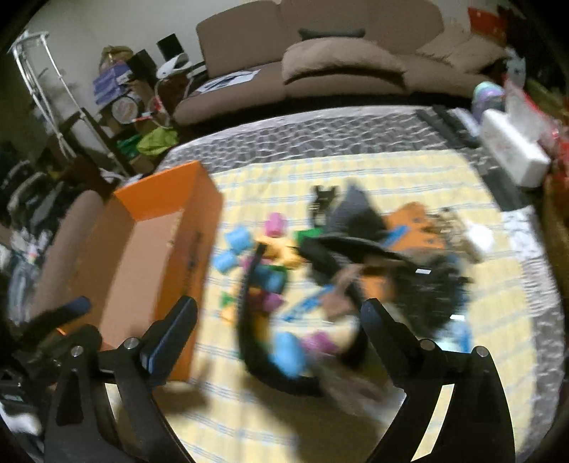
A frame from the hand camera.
Operator: Tell me the distance from the camera to point 314,312.
a. 23 cm
b. 11 cm
Robot: a
Operator: From this vantage point, how far off is point 277,61?
a. 71 cm
b. 46 cm
c. 30 cm
d. 108 cm
Robot: d
Operator: What's the camera depth reading for point 257,203?
a. 34 cm
b. 16 cm
Robot: a
Operator: Point 267,56 and point 310,245: which one is nearer to the camera?
a. point 310,245
b. point 267,56
Robot: a
